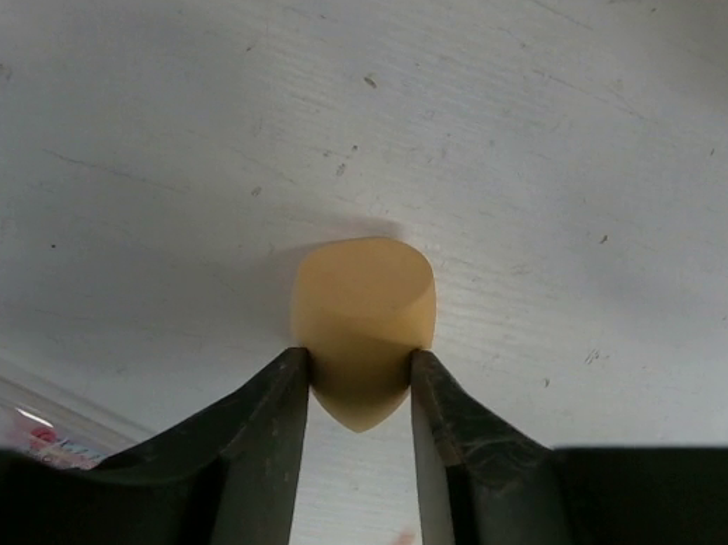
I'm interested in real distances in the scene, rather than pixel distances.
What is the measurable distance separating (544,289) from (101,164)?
14.0cm

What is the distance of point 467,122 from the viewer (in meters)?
0.162

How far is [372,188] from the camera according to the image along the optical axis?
163 millimetres

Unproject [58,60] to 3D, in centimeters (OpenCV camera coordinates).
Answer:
(-7.4, -5.1, 13.6)

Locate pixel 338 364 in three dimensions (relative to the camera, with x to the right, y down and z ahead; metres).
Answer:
(-0.007, 0.025, 0.150)

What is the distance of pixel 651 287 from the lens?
19.6cm

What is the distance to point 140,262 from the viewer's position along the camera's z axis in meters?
0.155

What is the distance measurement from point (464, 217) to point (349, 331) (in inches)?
2.16

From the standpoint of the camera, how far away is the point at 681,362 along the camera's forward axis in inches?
8.29

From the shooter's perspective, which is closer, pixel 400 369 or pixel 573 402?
pixel 400 369

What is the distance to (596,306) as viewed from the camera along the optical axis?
0.193 meters

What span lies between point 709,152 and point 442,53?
100mm

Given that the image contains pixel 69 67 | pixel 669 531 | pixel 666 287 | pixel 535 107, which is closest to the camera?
pixel 669 531

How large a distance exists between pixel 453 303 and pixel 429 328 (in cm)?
2.5

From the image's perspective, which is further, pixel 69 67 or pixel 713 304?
pixel 713 304

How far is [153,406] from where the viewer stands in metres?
0.170

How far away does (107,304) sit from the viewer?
0.515 feet
